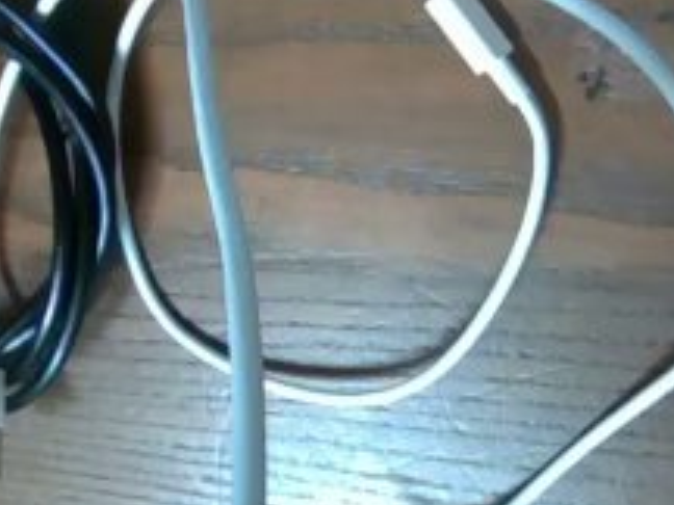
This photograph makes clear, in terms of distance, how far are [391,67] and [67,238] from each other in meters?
0.079

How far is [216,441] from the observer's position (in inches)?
9.14

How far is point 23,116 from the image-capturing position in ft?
0.754

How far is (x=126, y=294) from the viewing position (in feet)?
0.760

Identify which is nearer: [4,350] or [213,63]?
[213,63]

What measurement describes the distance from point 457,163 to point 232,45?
0.173 ft

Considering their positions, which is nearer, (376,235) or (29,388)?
(376,235)

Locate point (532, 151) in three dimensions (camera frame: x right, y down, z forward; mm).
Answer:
(36, -19, 200)

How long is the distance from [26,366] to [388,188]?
9.6cm

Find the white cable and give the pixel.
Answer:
(241, 331)

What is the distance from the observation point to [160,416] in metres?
0.235

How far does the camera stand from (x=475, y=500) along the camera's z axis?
21.7 cm

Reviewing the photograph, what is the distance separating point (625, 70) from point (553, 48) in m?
0.013

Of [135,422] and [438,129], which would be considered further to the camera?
[135,422]

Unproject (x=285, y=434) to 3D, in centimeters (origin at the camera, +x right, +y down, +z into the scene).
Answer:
(-1.2, 4.1, 22.7)

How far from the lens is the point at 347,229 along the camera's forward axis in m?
0.213

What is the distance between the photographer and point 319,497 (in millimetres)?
227

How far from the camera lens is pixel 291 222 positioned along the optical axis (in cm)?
21.7
